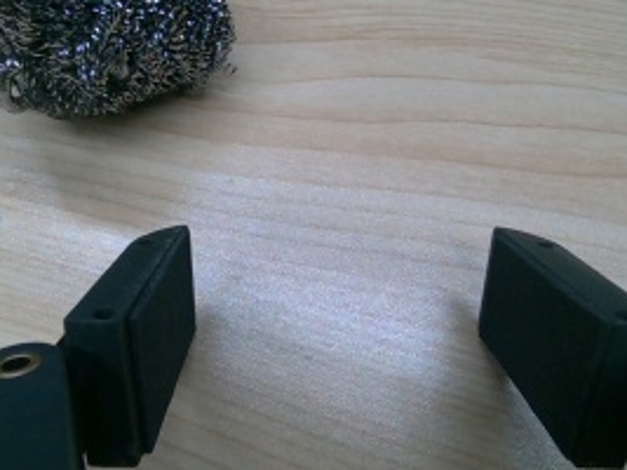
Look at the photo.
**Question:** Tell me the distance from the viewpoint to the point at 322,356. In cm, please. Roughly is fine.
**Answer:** 10

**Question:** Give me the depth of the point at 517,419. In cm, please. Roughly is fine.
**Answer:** 10

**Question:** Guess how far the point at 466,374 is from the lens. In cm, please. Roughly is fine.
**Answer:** 10

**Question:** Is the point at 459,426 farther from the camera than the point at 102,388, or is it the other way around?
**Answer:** point at 459,426

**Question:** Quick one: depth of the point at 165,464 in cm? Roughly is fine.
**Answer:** 9

